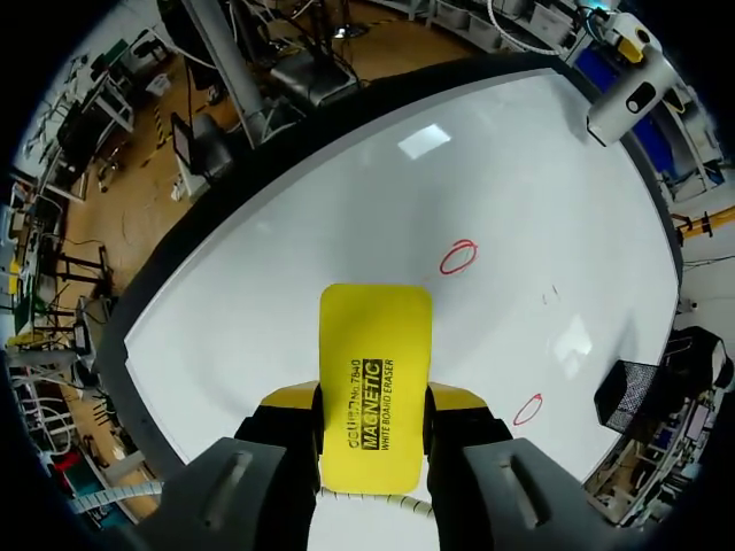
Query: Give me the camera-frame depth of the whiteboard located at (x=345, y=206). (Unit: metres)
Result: ~0.19 metres
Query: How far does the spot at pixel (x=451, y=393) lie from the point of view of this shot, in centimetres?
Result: ~9 centimetres
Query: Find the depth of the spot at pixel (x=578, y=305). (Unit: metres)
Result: ~0.19 metres
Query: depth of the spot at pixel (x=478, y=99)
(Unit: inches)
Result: ~8 inches
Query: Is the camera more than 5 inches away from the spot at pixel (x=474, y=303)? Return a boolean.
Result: true
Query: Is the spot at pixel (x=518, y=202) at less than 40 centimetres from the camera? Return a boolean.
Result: true
